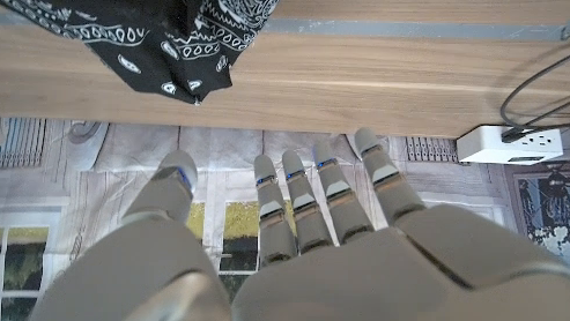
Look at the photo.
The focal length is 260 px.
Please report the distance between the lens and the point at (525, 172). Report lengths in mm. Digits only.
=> 532
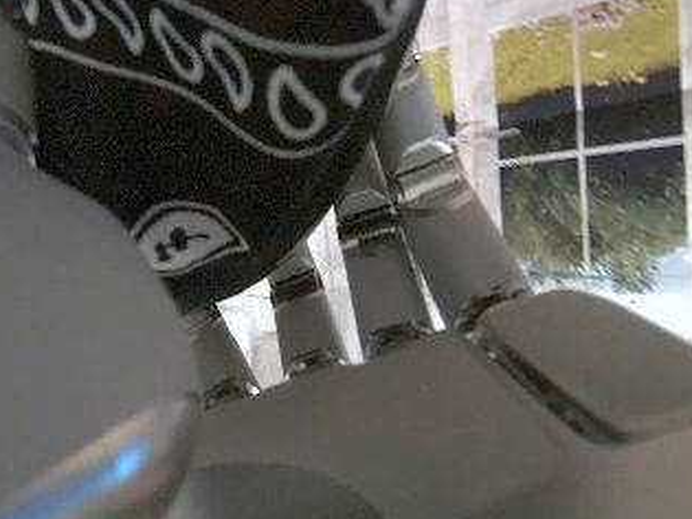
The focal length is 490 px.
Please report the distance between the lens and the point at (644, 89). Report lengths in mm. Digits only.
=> 501
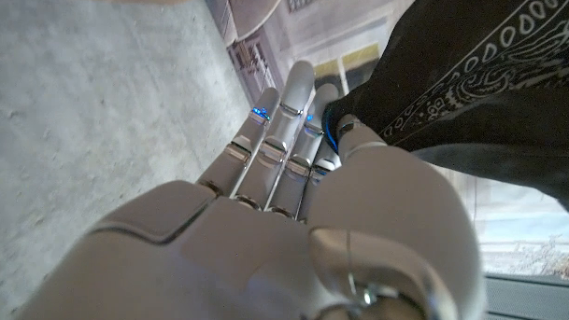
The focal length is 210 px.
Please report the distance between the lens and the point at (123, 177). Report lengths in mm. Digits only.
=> 408
